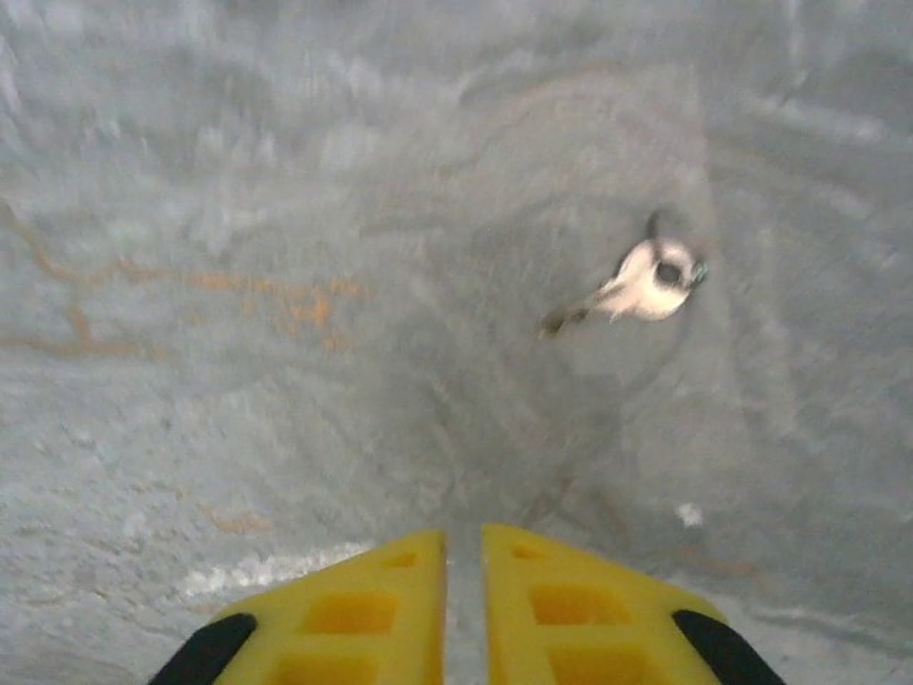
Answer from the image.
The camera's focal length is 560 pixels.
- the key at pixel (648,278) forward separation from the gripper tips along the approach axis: 3.1 centimetres.
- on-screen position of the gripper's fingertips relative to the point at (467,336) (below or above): Below.
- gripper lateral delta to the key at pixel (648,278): 3.5 centimetres right.
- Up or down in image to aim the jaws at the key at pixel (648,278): Up.
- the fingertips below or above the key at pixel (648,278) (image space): Below.
